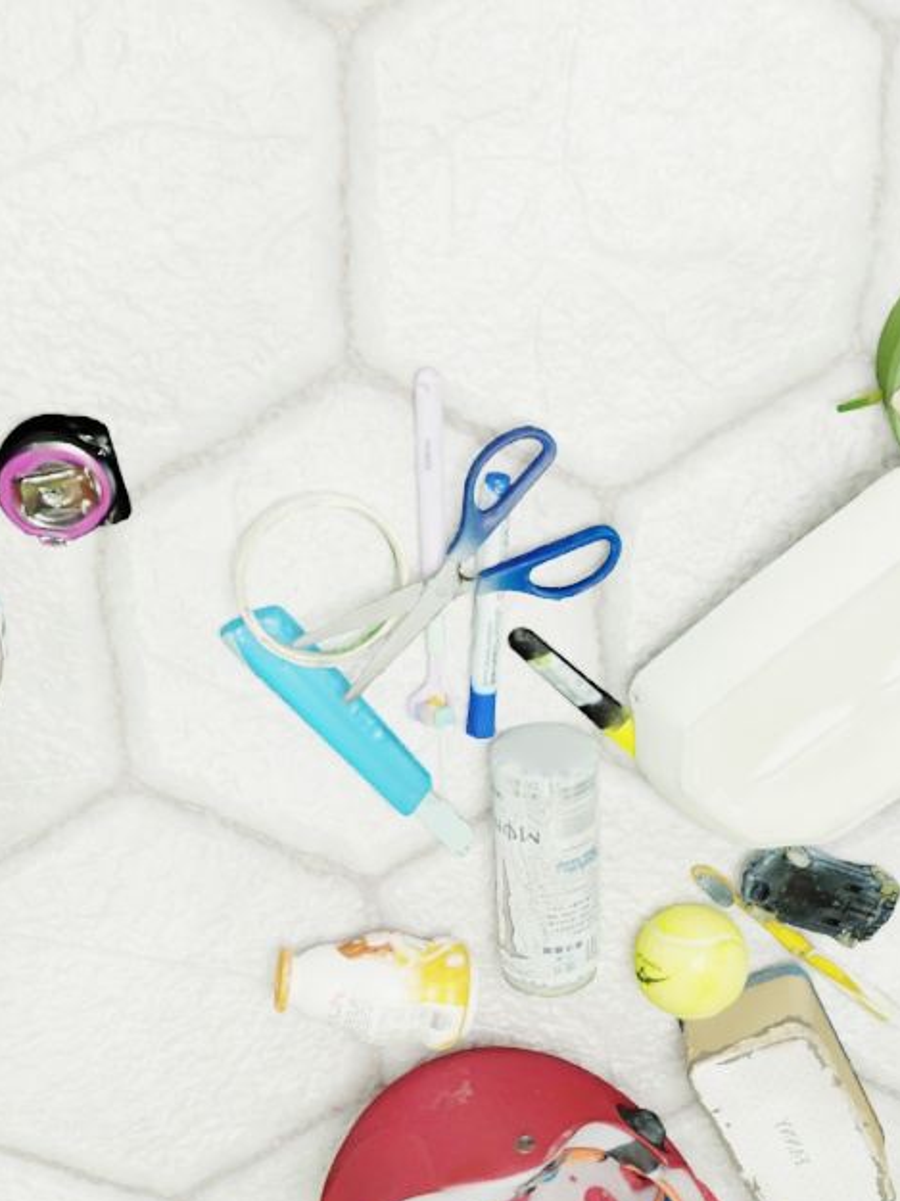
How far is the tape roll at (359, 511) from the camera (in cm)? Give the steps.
Opposite edges: (230, 578), (408, 578)
Actual span ≈ 8.7 cm
Apparent span = 408 − 230 = 178 px
Focal length ≈ 1760 px
Distance from the camera = focal length × actual span ÷ apparent span = 1760 × 8.7 ÷ 178 = 86.0 cm
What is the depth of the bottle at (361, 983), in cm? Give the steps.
Opposite edges: (274, 978), (472, 1000)
Actual span ≈ 11.0 cm
Apparent span = √((472 − 274)² + (1000 − 978)²) = 199 px
Distance from the camera = focal length × actual span ÷ apparent span = 1760 × 11.0 ÷ 199 = 97.3 cm
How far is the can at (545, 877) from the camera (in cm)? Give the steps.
Opposite edges: (545, 722), (543, 997)
Actual span ≈ 14.9 cm
Apparent span = √((545 − 543)² + (997 − 722)²) = 275 px
Distance from the camera = focal length × actual span ÷ apparent span = 1760 × 14.9 ÷ 275 = 95.4 cm
